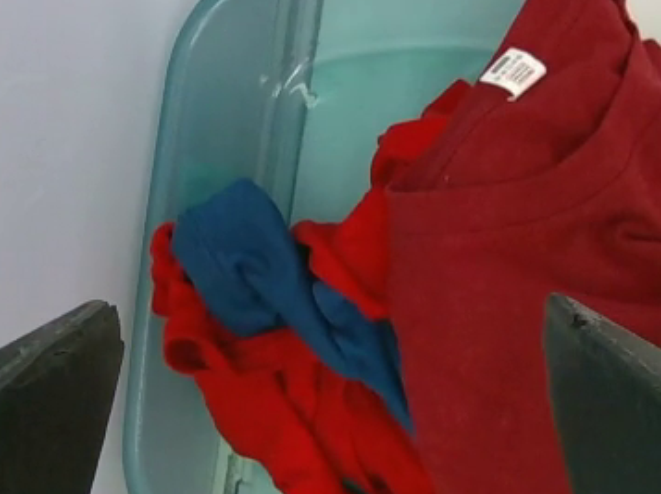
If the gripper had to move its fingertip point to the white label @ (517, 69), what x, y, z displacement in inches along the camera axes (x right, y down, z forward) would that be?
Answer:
(3.4, -3.4, 6.8)
